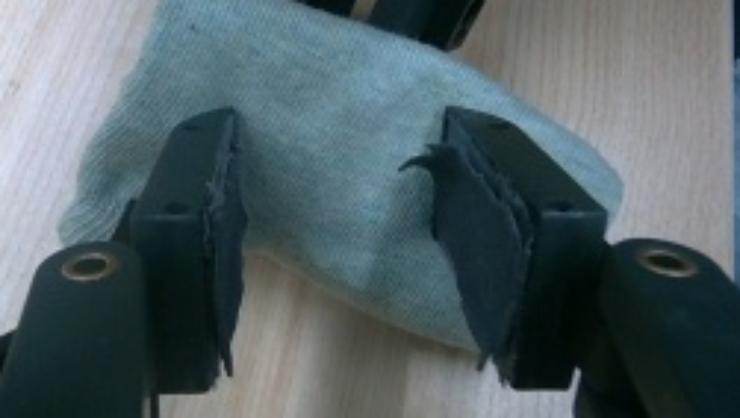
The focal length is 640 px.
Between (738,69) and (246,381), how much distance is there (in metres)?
0.220

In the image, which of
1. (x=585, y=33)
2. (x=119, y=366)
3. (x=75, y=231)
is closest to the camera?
(x=119, y=366)

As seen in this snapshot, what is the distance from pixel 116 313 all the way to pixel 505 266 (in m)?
0.045

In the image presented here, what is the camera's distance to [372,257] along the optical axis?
100 millimetres

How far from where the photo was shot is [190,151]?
0.271ft

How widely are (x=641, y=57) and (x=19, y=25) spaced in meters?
0.145

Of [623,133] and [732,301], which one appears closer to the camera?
[732,301]

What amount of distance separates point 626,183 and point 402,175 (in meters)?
0.068

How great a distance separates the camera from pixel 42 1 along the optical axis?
14.4cm

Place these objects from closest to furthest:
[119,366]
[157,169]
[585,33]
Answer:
[119,366]
[157,169]
[585,33]

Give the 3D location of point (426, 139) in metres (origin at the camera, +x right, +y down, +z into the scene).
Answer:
(0.008, -0.010, 0.095)

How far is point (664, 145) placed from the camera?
14.6cm

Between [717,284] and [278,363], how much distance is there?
8.1 centimetres

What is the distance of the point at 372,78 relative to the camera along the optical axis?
0.091 meters

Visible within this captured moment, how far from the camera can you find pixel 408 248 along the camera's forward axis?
0.327 ft

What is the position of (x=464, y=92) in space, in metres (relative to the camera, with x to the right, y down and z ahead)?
(0.013, -0.017, 0.093)

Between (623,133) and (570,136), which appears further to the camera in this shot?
(623,133)

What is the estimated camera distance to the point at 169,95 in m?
0.091

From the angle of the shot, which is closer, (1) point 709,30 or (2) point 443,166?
(2) point 443,166

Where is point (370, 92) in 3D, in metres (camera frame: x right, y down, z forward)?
(0.000, -0.017, 0.092)

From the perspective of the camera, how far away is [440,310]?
104 millimetres

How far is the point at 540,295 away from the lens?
3.07 inches
